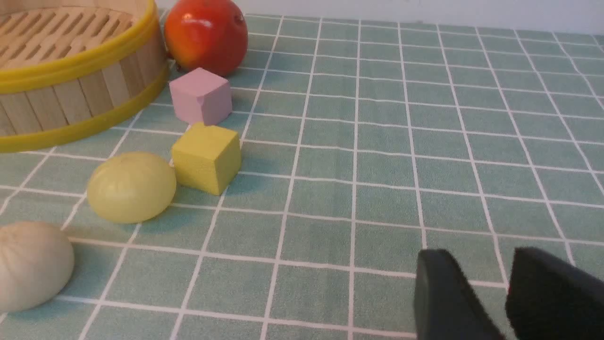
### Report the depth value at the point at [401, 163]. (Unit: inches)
About 13.6 inches.

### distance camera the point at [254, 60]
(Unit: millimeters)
About 457 millimeters.

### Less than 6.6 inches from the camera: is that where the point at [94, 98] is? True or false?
False.

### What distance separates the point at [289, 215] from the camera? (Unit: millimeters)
About 301 millimeters.

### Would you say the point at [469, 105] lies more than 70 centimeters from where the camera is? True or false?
False.

